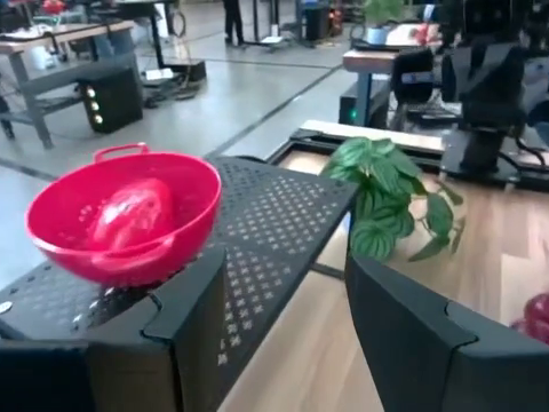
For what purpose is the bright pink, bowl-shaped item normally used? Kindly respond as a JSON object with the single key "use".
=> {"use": "holding, rinsing or draining food"}
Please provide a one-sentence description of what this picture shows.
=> The picture shows a workshop-like room in which a bright pink bowl-shaped container with a red object inside rests on a black perforated platform, beside a leafy green plant and a wooden surface, with two dark gripper fingers in the foreground.
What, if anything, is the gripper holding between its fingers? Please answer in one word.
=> Nothing
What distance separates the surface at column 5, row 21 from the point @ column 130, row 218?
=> about 4.17 m
